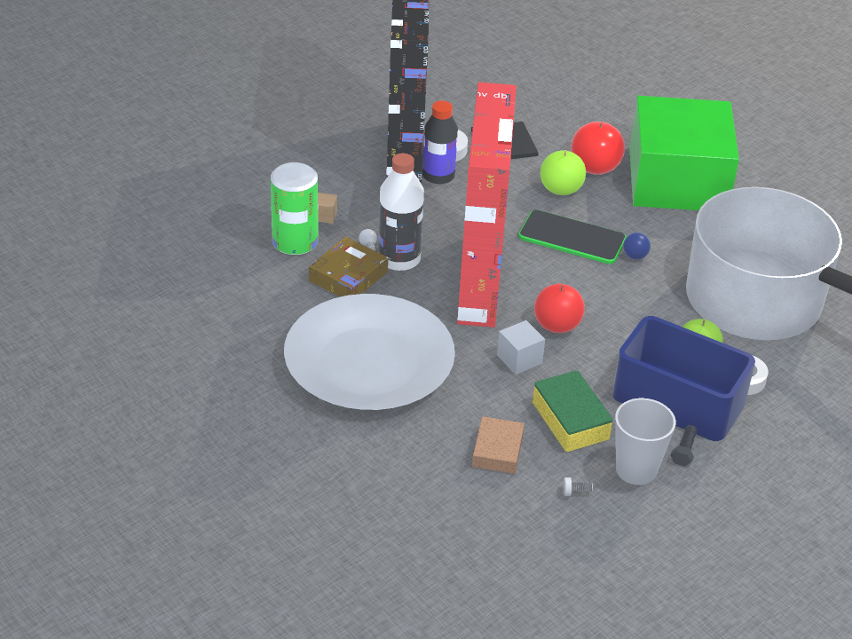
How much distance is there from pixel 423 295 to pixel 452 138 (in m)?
0.28

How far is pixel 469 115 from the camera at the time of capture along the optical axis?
2676 millimetres

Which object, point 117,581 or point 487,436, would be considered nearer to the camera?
point 117,581

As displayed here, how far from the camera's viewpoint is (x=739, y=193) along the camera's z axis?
2.37 meters

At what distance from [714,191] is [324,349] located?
2.160 ft

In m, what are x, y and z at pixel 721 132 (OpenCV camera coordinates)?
(0.441, -0.279, 2.495)

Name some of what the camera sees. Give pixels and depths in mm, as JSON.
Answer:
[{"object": "box", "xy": [486, 203], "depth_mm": 2157}]

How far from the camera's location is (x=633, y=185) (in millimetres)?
2531

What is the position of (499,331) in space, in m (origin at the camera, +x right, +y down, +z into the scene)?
(0.098, 0.016, 2.227)

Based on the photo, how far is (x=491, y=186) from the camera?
213.9cm

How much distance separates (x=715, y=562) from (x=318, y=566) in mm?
475

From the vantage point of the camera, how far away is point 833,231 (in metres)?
2.32

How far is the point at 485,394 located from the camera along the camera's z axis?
2199 millimetres

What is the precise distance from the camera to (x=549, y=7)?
9.624 ft

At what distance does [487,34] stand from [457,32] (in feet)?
0.17

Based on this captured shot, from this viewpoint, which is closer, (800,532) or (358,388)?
(800,532)

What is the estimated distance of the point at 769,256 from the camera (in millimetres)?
2432
